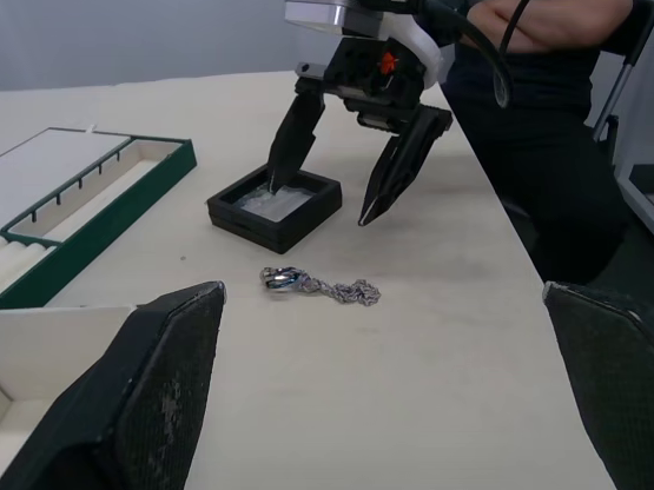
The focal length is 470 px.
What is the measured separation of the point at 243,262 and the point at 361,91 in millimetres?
126

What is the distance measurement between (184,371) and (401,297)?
0.623ft

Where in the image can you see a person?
(532, 75)

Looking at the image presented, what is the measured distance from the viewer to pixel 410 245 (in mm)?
291

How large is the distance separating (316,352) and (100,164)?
25.7 centimetres

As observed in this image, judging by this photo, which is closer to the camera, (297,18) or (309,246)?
(297,18)

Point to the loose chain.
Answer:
[322,287]

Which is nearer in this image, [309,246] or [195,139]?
[309,246]

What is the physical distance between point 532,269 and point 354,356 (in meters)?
0.12

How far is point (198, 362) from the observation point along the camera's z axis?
0.09 metres

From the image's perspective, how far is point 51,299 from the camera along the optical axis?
0.919 ft

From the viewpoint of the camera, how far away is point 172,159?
1.226 ft

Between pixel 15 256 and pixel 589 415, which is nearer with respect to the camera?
pixel 589 415

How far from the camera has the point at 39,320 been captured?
18.5 centimetres

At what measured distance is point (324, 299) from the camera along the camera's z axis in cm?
26.0

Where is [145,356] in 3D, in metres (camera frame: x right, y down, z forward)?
(-0.026, 0.016, 0.066)

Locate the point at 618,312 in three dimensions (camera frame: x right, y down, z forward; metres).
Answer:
(0.048, 0.011, 0.074)

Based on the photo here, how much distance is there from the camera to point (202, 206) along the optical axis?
35.1 centimetres

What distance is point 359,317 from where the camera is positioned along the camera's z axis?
0.25m
